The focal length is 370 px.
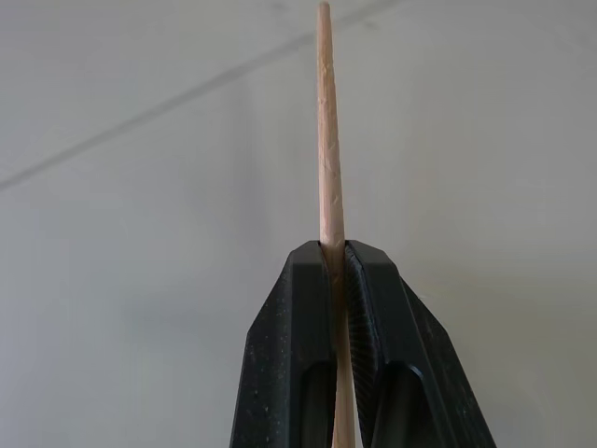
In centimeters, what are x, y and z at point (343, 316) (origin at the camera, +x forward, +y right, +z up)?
(8.8, 1.1, -2.2)

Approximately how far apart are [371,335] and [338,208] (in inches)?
1.43

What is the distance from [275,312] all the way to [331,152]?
0.158 ft

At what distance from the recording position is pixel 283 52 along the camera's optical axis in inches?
5.85

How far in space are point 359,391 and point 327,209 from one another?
0.042 meters

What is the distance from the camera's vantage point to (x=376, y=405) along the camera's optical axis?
0.064 meters

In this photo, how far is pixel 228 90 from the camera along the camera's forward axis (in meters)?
0.148

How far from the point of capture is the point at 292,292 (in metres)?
0.069

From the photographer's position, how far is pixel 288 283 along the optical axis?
0.071 m

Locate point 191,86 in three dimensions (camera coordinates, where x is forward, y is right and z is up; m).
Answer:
(0.153, -0.044, 0.058)

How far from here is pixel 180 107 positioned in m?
0.151

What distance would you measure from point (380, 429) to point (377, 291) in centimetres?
2.4

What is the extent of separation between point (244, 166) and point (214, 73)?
0.048m

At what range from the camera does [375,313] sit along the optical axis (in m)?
0.067

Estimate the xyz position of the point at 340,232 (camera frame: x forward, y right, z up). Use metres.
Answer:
(0.091, 0.010, -0.002)

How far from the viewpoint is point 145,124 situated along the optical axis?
0.494 ft

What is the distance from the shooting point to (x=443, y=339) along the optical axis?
64 mm
